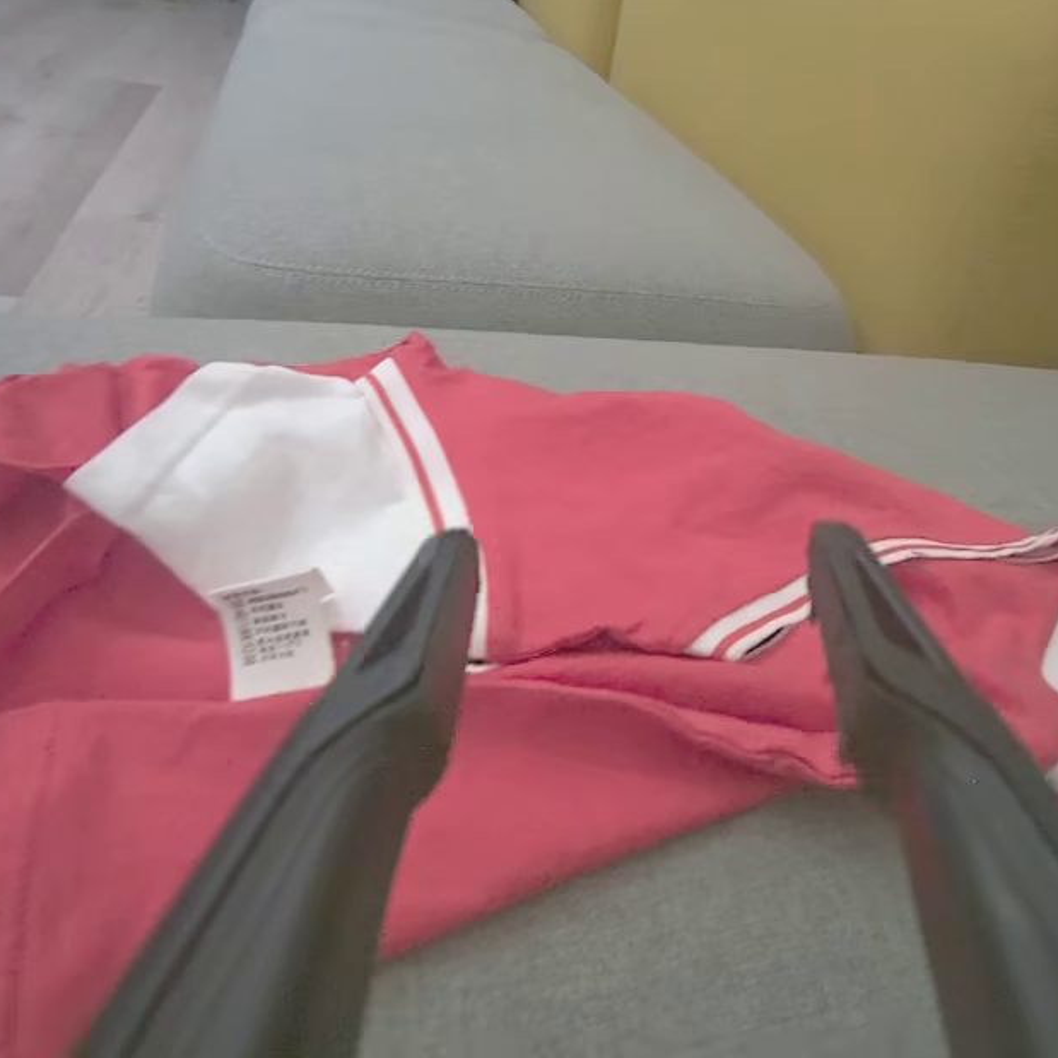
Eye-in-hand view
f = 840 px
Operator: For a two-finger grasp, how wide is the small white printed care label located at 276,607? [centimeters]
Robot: 2.7 cm.
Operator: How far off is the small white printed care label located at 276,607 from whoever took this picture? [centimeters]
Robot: 22.3 cm.
